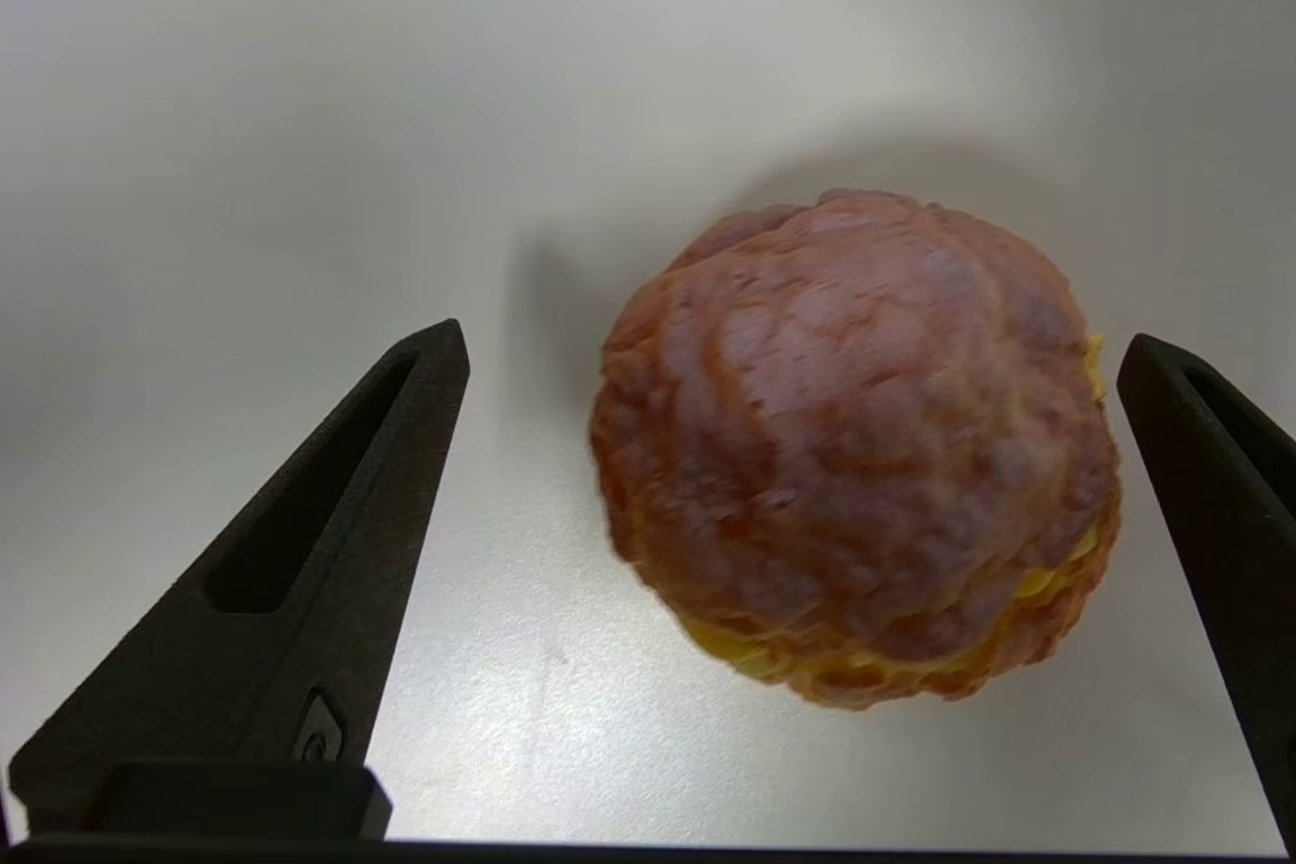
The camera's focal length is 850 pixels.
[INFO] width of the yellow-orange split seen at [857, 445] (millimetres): 65
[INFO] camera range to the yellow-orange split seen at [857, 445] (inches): 3.7
